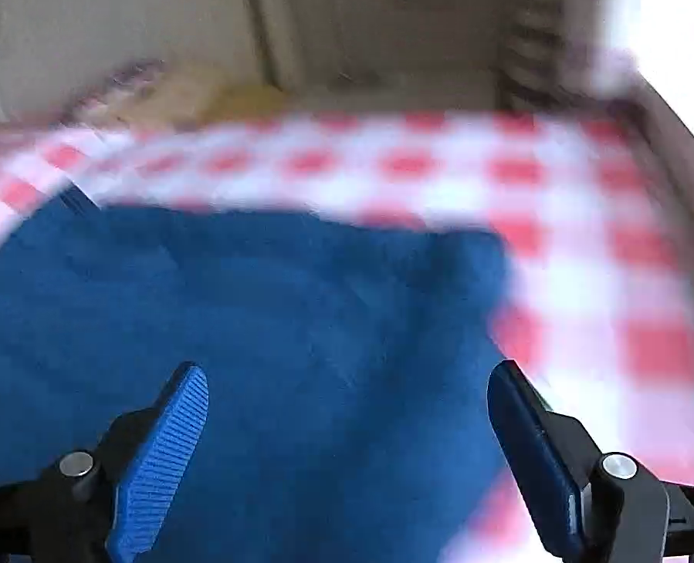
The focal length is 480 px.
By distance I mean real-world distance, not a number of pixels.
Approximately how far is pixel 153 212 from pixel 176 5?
1.105 m

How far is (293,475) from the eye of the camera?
216 mm

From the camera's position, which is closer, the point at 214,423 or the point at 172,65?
the point at 214,423

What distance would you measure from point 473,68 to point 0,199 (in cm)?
109.2

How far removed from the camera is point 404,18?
42.58 inches

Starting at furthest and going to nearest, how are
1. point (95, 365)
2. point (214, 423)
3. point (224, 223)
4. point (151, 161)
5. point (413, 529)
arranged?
point (151, 161)
point (224, 223)
point (95, 365)
point (214, 423)
point (413, 529)

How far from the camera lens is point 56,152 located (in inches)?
25.84

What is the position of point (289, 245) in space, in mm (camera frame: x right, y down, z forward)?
(-42, -26, 350)

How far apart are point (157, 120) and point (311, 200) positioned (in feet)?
2.591

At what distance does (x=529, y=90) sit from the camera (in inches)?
32.53

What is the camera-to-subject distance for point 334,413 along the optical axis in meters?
0.240

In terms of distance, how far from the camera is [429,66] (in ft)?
3.761

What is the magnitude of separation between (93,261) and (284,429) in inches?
10.27

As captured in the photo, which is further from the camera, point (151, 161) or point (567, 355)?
point (151, 161)

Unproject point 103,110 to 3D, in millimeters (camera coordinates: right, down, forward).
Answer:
(-625, -427, 1055)

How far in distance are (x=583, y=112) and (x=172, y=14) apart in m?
1.201

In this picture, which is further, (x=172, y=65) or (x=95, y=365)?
(x=172, y=65)

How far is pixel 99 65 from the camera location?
1.354 metres

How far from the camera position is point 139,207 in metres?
0.417

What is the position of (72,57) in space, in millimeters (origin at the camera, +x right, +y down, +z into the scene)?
(-976, -774, 1355)

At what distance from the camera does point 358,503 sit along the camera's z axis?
0.655ft

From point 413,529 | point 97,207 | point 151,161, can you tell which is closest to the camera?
point 413,529

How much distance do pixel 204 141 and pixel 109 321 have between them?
1.226 ft
